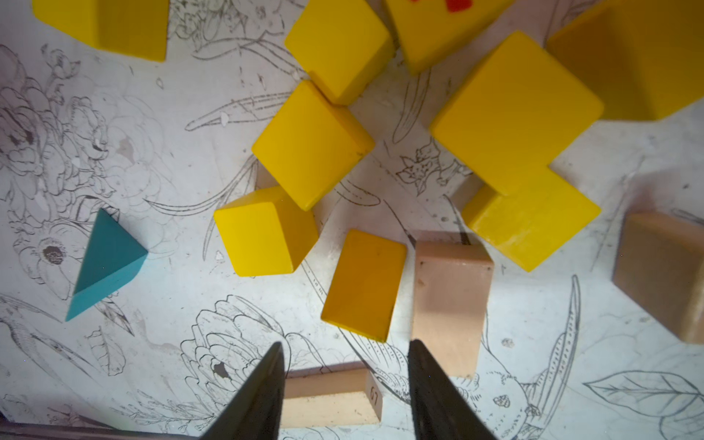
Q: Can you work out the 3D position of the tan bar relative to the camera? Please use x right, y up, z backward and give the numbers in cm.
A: (-1.0, -10.0, -14.6)
